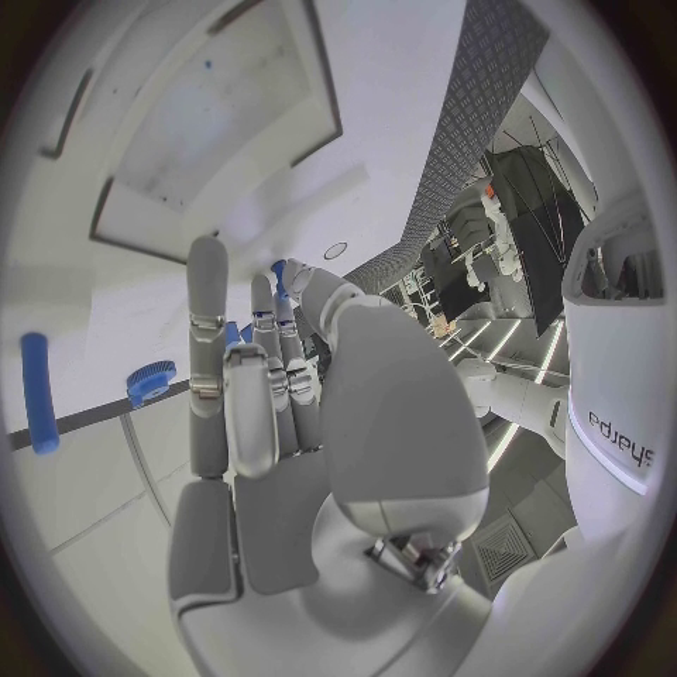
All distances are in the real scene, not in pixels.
The Euclidean distance from the spot at (177, 265) to the spot at (179, 325) measures 6.5 centimeters.
The Euclidean distance from the spot at (323, 240) to the spot at (468, 301) measures 272.3 centimeters.
The Euclidean distance from the spot at (198, 202) to the spot at (464, 165) measures 19.5 centimeters.
From where the picture was taken, the spot at (468, 301) is about 212.3 centimeters away.
